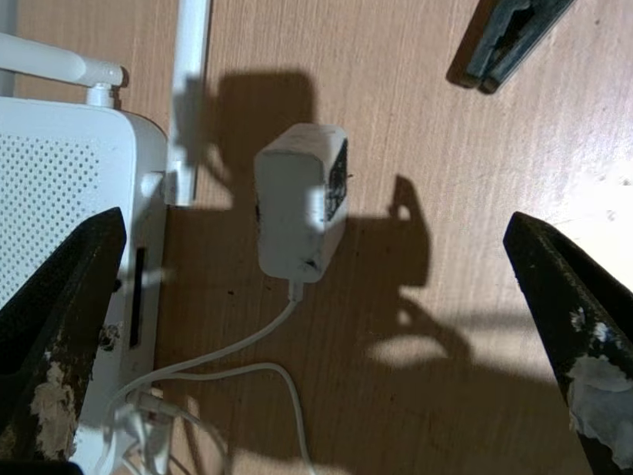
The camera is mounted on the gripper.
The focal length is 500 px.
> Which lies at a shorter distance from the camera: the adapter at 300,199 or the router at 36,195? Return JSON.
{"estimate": "adapter"}
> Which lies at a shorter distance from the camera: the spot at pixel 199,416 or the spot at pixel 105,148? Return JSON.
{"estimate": "spot at pixel 105,148"}
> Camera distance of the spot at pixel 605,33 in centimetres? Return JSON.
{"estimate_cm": 22}
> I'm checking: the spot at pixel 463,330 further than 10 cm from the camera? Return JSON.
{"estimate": true}
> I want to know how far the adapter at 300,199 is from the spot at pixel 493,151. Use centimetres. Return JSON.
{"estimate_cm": 10}
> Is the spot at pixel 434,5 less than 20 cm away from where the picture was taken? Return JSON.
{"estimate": false}
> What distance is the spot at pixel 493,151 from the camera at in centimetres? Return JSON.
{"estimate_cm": 24}
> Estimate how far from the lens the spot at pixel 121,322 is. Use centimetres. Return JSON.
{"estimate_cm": 26}
